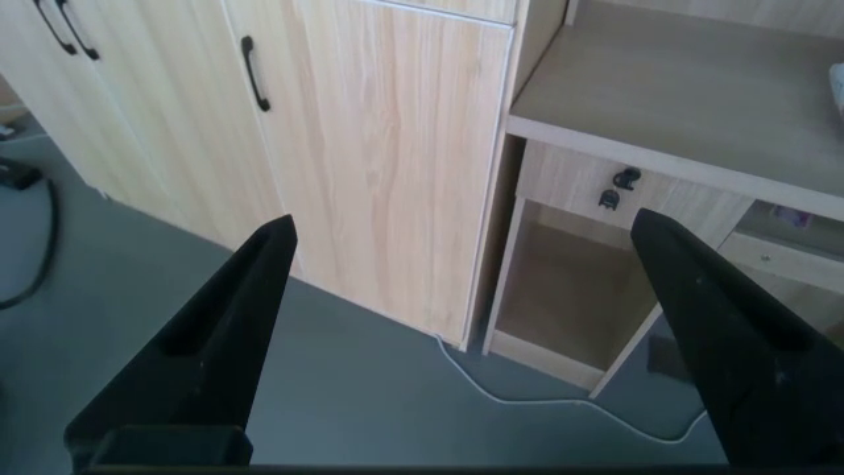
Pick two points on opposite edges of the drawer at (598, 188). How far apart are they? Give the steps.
True size ≈ 28.2 cm
Opposite edges: (522, 168), (732, 225)
Apparent size = √((732 − 522)² + (225 − 168)²) = 218 px
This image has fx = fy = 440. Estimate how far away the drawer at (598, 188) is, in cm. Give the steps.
Distance = focal length × true size / apparent size = 440 × 28.2 / 218 = 56.9 cm
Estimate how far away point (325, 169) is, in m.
0.803
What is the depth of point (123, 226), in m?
1.361
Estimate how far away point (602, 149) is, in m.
0.553
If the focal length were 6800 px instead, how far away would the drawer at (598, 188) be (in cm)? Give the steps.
Distance = focal length × true size / apparent size = 6800 × 28.2 / 218 = 879.6 cm
